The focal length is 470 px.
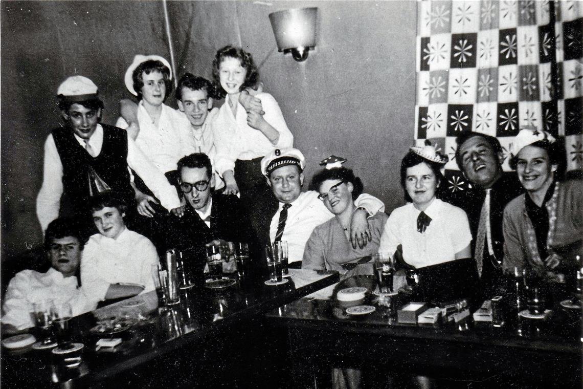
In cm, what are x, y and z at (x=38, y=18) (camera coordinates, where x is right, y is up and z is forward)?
(-139, 97, 255)

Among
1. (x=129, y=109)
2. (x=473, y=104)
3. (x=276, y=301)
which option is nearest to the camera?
(x=276, y=301)

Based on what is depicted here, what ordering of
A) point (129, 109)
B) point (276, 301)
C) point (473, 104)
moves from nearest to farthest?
point (276, 301)
point (473, 104)
point (129, 109)

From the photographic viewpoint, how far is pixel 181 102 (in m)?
3.46

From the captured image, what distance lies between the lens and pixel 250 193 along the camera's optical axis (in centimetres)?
355

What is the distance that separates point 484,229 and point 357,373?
1263 mm

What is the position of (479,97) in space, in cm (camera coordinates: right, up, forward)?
(106, 54, 261)

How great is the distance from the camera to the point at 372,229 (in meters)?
3.06

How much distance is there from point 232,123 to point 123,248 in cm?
123

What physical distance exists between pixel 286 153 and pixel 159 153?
0.90 metres

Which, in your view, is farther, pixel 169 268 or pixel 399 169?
pixel 399 169

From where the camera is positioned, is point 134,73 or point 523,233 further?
point 134,73

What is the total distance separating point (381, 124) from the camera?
9.91 feet

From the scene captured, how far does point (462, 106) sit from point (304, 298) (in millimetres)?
1451

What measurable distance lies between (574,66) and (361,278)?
1475mm

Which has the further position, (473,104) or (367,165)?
(367,165)

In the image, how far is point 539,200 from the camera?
2.52 meters

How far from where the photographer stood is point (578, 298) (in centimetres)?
165

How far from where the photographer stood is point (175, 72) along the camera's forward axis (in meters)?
3.40

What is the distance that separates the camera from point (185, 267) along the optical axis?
2967mm

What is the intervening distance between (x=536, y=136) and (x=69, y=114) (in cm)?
261

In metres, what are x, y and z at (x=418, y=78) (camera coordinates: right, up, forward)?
(0.76, 0.69, 2.78)

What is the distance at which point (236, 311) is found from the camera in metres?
2.01
